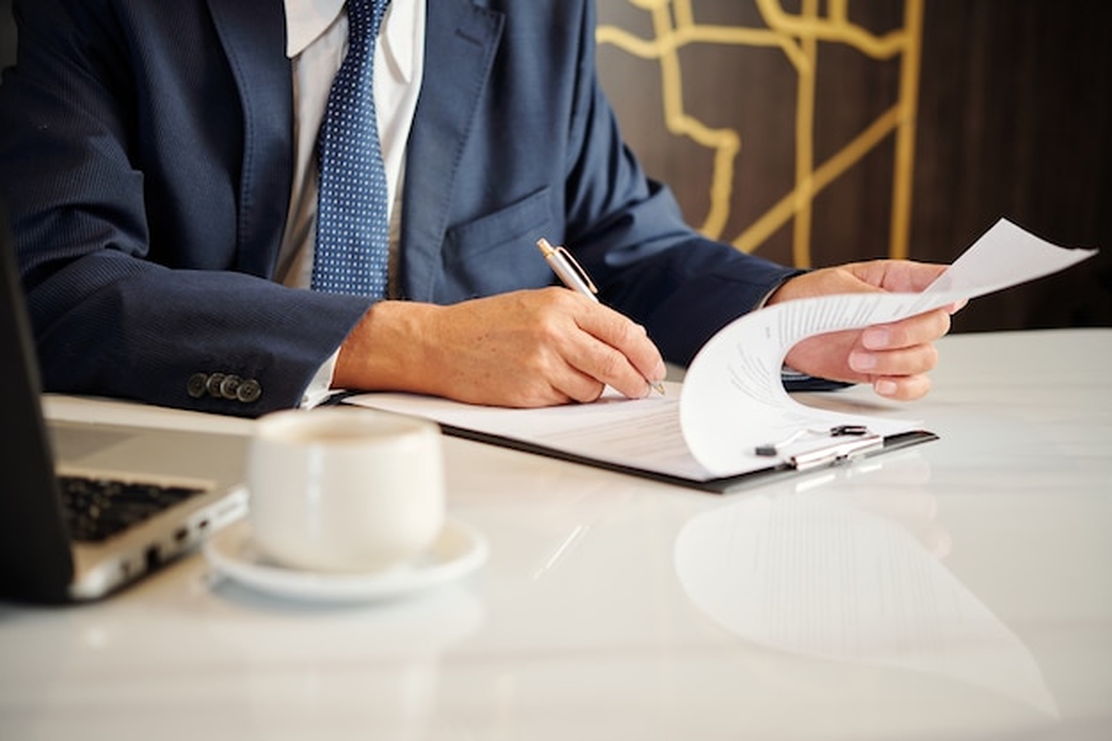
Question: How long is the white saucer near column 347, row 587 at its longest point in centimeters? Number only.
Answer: 11.8

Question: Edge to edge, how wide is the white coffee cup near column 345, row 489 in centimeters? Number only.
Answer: 8.2

